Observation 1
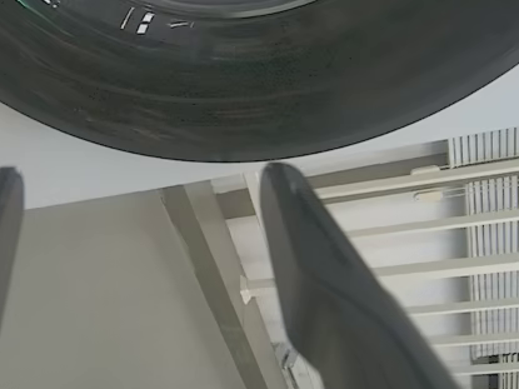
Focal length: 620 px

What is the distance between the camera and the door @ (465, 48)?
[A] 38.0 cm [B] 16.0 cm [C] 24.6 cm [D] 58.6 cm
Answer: A
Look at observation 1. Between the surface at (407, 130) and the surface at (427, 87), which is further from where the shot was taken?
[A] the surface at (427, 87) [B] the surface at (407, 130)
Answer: B
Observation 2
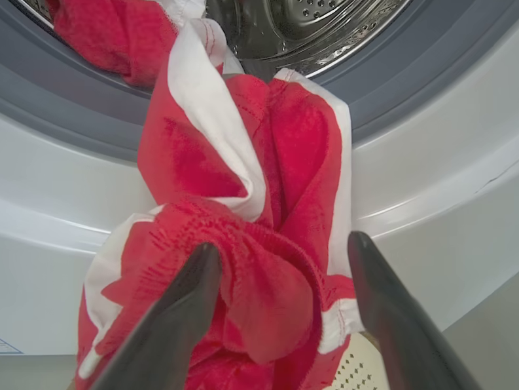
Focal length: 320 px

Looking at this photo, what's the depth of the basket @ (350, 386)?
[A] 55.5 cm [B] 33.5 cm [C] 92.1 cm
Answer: B
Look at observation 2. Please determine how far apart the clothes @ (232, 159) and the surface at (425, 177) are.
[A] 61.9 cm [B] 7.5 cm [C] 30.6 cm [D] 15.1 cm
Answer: D
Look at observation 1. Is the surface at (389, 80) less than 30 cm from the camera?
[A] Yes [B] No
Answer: B
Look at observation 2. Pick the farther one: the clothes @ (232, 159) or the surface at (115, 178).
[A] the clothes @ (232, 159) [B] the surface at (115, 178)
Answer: B
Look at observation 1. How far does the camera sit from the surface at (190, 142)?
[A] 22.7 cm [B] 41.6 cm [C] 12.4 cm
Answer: B
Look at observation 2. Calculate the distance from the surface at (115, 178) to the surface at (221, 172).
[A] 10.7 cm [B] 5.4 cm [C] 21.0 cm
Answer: A
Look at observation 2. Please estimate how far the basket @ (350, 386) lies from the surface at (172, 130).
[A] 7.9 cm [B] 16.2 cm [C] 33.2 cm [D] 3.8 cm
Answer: C
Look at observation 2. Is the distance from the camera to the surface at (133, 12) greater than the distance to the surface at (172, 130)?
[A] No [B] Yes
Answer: B
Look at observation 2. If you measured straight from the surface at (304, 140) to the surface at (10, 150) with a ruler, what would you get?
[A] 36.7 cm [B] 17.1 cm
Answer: B
